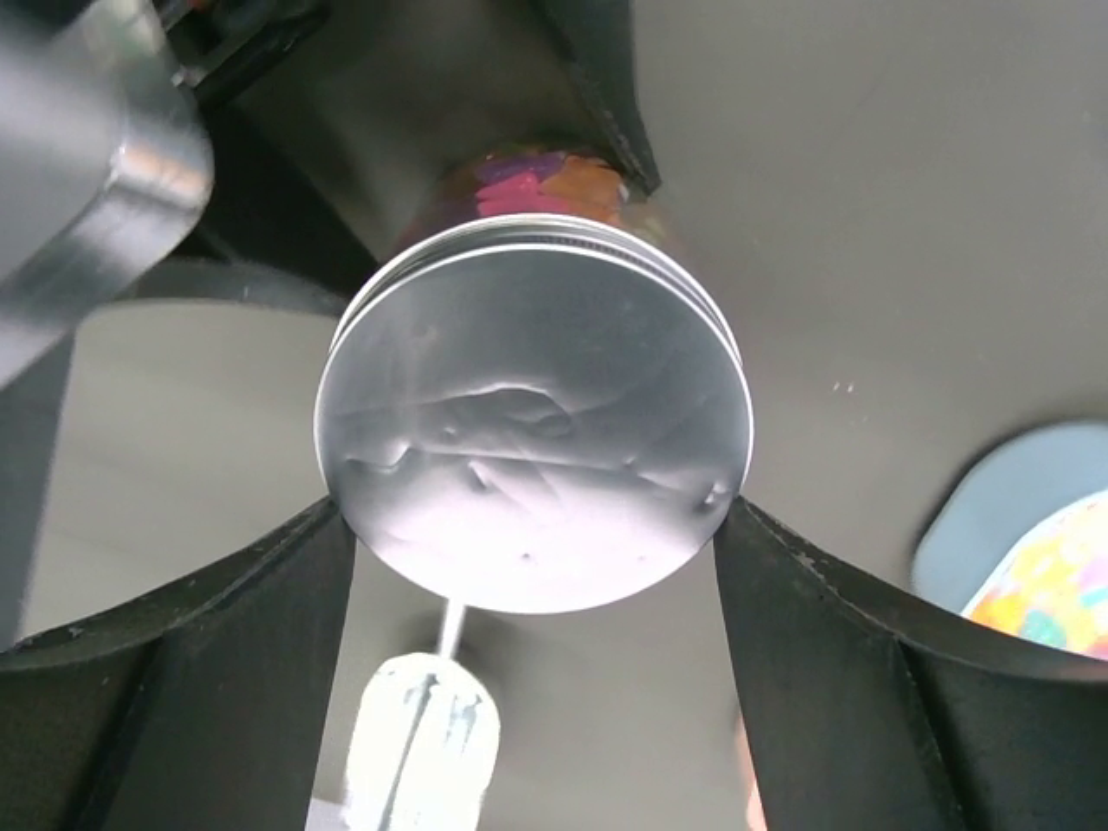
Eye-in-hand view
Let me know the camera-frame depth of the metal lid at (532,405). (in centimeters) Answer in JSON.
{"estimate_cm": 11.9}
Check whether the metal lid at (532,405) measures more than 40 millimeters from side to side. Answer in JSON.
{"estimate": true}
